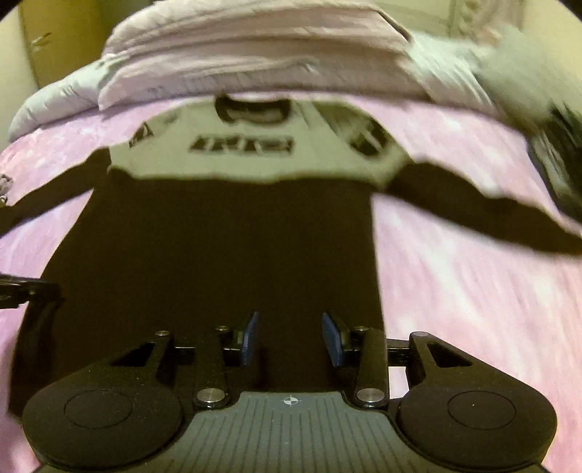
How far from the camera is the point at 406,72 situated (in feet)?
1.409

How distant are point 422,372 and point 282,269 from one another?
0.175 meters

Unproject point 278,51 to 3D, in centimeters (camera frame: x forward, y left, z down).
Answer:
(43.9, 1.8, -39.9)

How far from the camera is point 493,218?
278 mm

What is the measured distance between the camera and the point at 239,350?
0.284ft

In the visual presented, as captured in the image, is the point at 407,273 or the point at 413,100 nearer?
the point at 407,273

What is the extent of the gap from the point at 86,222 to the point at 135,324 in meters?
0.176

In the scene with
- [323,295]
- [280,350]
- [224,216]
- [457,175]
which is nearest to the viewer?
[280,350]

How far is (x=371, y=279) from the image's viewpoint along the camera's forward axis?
22.6cm

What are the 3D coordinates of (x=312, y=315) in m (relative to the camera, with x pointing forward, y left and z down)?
(0.205, -0.020, 0.051)

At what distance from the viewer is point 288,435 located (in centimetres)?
4.5

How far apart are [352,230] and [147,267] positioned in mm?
203

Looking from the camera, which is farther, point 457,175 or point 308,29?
point 308,29

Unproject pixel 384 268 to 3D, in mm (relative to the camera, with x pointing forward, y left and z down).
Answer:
(241, -91, 18)

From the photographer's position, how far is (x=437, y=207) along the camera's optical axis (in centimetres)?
28.6

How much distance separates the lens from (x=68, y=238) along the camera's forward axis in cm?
25.8

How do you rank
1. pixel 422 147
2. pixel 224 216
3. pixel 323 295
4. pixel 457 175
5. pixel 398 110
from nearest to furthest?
pixel 323 295
pixel 224 216
pixel 457 175
pixel 422 147
pixel 398 110

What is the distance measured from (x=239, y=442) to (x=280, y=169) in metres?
0.314

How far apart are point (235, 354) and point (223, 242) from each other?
17.9 cm

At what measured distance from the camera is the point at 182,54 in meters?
0.445

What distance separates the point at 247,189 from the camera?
0.304 m

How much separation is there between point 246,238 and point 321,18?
0.456 m
